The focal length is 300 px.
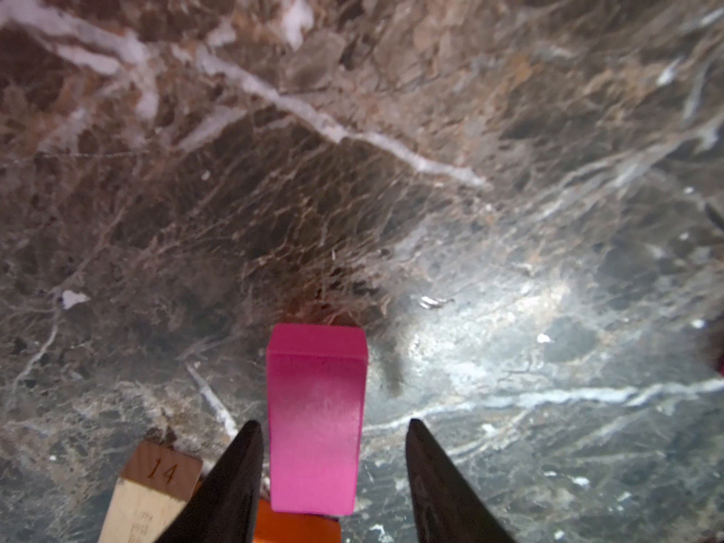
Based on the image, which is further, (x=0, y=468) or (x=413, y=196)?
(x=0, y=468)

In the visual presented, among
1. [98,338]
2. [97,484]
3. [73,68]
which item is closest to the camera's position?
[73,68]

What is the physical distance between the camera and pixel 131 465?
0.100 m

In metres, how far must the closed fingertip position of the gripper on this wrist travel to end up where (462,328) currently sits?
0.052

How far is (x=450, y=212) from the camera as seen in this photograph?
8.8 centimetres

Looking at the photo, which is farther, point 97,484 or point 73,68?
point 97,484

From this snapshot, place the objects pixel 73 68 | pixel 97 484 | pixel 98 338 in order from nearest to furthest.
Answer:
pixel 73 68
pixel 98 338
pixel 97 484

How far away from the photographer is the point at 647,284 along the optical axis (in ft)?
0.330

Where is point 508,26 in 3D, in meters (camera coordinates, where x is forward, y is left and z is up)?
(0.074, -0.034, 0.054)

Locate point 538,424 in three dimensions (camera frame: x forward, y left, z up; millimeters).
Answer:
(117, -62, -51)

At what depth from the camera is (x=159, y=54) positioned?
69 millimetres

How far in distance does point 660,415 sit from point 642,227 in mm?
68

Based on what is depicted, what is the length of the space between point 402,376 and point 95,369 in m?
0.106

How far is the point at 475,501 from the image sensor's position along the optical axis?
67 millimetres

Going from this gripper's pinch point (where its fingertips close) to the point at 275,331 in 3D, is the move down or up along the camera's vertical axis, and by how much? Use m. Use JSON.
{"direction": "up", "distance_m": 0.031}

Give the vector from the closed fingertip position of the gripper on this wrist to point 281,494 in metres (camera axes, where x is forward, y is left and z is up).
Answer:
(0.004, 0.017, -0.021)

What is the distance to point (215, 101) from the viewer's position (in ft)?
0.241

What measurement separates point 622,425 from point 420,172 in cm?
11.3

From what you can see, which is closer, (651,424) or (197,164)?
(197,164)

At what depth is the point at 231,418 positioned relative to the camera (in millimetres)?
108

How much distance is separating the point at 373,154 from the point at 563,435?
0.115m

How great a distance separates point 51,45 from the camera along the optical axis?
0.066 meters

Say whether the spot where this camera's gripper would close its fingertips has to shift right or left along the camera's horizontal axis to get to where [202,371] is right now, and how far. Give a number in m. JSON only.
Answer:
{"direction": "left", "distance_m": 0.045}

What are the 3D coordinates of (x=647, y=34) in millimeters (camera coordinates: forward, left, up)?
(78, -67, 52)

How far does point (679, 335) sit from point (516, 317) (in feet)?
0.172

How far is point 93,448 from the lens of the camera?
108mm

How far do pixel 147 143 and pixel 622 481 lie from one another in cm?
19.6
